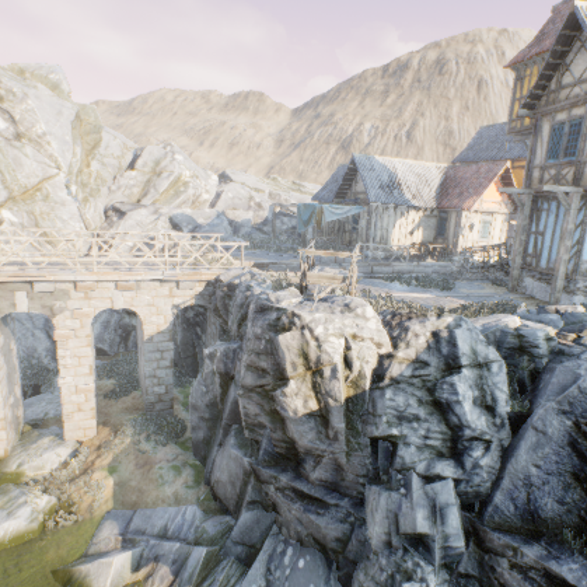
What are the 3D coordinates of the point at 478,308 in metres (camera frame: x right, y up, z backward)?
(5.44, -0.48, -12.87)

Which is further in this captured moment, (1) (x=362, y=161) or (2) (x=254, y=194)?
(2) (x=254, y=194)

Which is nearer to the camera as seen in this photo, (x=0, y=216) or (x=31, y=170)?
(x=0, y=216)

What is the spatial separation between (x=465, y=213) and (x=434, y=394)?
21161 millimetres

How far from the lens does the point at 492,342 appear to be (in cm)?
1123

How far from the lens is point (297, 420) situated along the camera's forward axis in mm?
11477

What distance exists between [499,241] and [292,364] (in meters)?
23.7

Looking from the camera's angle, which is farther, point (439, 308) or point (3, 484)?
point (3, 484)

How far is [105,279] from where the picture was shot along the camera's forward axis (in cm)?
1694

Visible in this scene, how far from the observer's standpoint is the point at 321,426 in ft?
36.8

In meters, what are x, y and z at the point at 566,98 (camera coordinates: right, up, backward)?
(9.81, 6.92, -15.98)

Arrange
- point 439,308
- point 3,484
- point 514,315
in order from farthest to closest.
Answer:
point 3,484 → point 439,308 → point 514,315

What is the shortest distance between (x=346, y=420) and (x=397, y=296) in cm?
645

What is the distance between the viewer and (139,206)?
115 ft

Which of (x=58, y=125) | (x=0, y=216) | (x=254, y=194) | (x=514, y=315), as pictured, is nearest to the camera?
(x=514, y=315)

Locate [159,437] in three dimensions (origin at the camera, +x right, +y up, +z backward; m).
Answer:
(-5.16, -5.63, -17.34)

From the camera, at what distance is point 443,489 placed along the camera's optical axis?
9321 mm

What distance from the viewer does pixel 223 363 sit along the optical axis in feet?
50.0

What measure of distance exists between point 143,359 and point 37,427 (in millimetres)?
6145

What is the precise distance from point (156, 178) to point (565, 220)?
3094 cm

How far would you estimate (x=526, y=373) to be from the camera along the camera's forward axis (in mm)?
10695

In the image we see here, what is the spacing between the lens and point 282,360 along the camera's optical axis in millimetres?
11602

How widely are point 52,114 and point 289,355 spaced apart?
107ft
